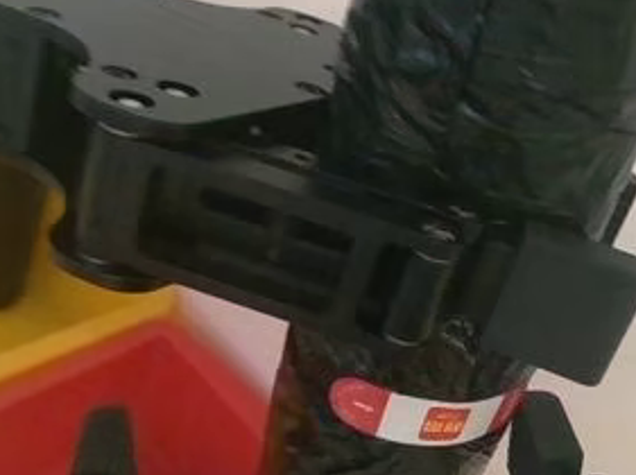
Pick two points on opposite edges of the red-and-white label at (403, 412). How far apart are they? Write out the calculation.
True size: about 2.8 cm
Opposite edges: (334, 408), (508, 418)
Size in pixels = sqrt((508 - 334)^2 + (418 - 408)^2) = 174 px
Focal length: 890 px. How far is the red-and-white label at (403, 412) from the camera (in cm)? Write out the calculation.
Distance from the camera = focal length * true size / size in pixels = 890 * 2.8 / 174 = 14.3 cm
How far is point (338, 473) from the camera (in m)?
0.153
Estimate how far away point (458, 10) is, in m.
0.103
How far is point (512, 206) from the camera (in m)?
0.114
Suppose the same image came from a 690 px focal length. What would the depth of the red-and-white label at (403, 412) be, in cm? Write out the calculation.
Distance from the camera = focal length * true size / size in pixels = 690 * 2.8 / 174 = 11.1 cm
